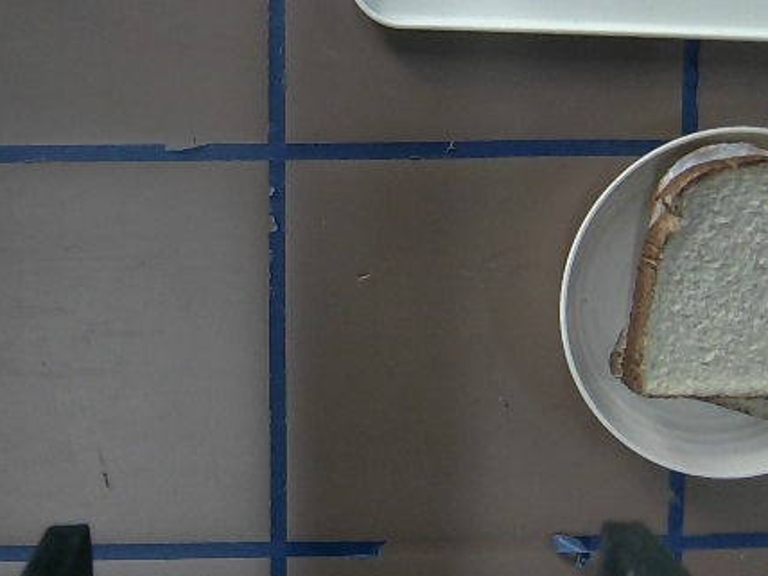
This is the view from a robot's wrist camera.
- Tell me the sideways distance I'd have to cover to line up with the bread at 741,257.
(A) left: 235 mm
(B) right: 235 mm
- (B)
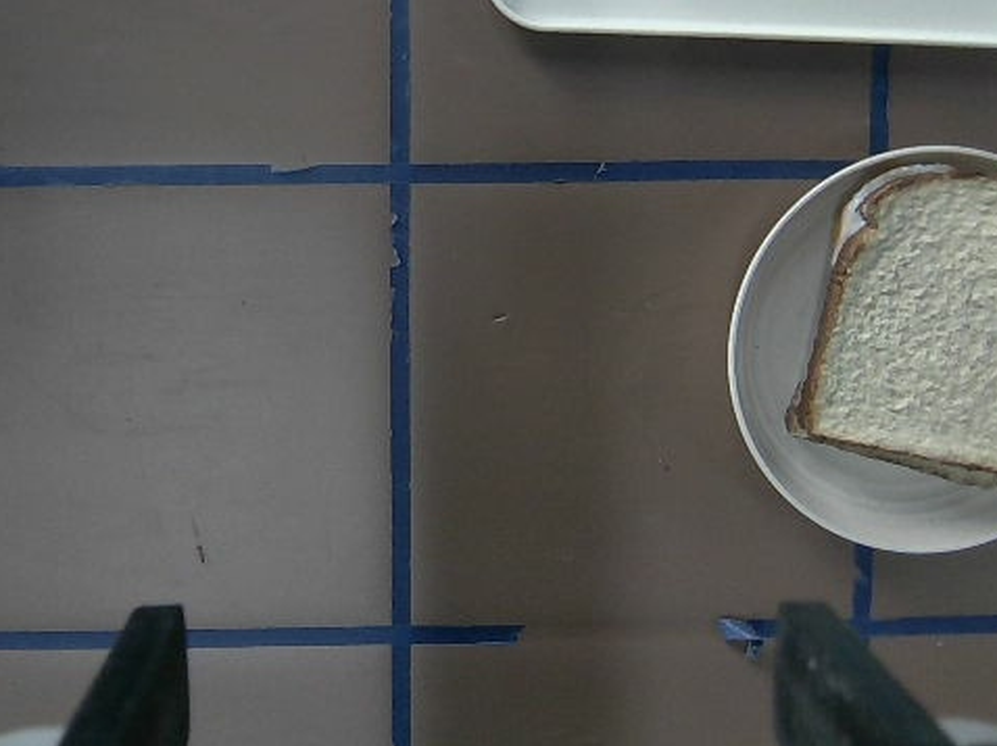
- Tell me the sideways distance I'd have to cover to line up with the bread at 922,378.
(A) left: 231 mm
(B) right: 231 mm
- (B)
